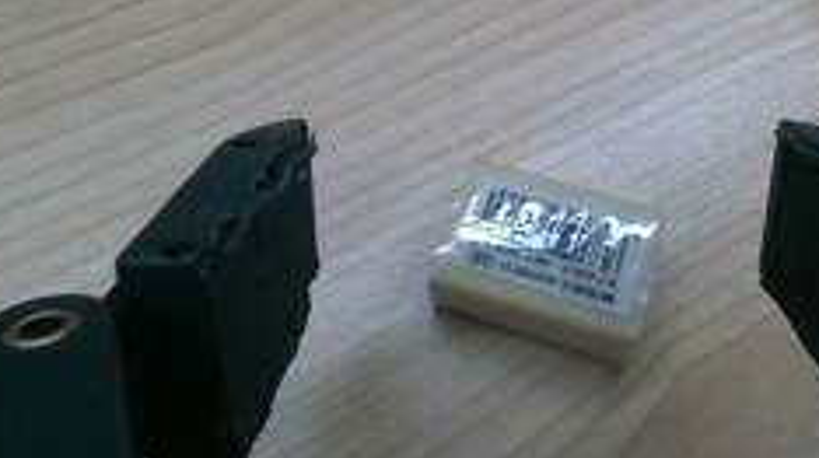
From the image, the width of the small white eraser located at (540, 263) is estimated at 3.1 centimetres.
